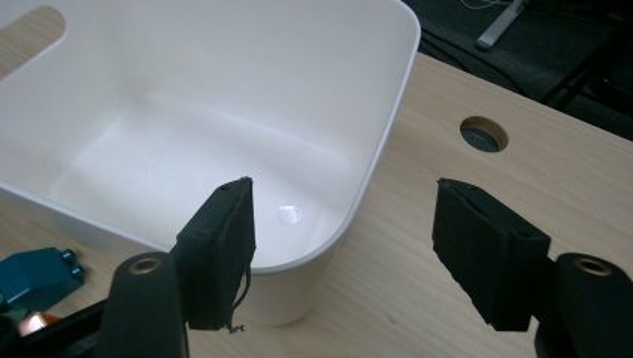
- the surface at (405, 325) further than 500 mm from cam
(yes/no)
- No
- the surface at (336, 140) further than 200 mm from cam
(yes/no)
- Yes
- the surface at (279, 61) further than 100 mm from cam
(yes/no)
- Yes
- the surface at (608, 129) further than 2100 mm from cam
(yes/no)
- No
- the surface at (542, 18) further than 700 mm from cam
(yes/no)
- Yes
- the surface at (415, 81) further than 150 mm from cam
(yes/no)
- Yes
